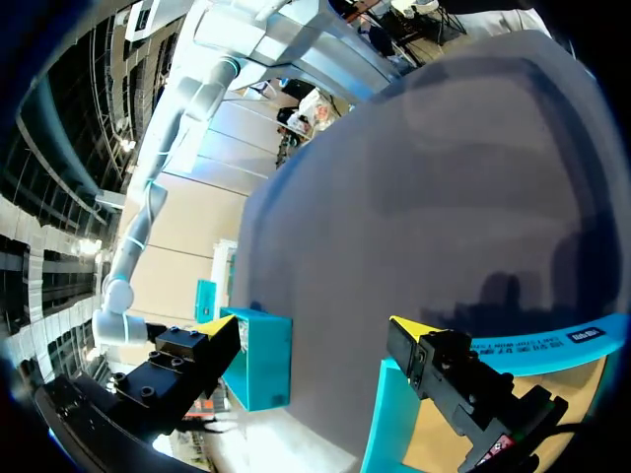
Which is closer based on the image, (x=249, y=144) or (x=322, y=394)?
(x=322, y=394)

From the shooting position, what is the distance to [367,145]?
19.30 inches

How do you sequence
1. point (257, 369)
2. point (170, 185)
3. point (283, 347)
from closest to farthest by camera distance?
point (257, 369) → point (283, 347) → point (170, 185)

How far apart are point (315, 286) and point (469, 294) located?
37.7 cm

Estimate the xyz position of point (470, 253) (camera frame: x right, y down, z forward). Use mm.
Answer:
(244, 19, 257)

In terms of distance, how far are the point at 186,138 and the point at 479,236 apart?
7.396ft

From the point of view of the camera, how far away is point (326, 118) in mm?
2056

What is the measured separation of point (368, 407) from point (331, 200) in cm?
52.0

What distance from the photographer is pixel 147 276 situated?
5.756 feet

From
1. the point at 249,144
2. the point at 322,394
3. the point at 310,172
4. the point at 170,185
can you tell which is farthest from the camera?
the point at 249,144

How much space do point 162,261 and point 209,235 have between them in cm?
65.3

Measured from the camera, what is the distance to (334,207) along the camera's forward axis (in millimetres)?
547

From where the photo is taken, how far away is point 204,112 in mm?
476

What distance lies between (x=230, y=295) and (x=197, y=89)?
6.394ft

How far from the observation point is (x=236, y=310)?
2.274 feet

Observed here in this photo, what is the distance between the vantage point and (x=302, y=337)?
1.771 ft

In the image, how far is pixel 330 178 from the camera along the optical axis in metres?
0.59

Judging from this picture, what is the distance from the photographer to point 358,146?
515 millimetres

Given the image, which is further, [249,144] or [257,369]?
[249,144]

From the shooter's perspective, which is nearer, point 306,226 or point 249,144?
point 306,226

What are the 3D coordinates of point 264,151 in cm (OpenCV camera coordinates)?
(-68.8, -126.6, 267.8)

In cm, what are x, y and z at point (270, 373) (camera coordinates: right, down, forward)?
(-12.4, 38.2, 50.5)

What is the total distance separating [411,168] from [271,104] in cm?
314.0
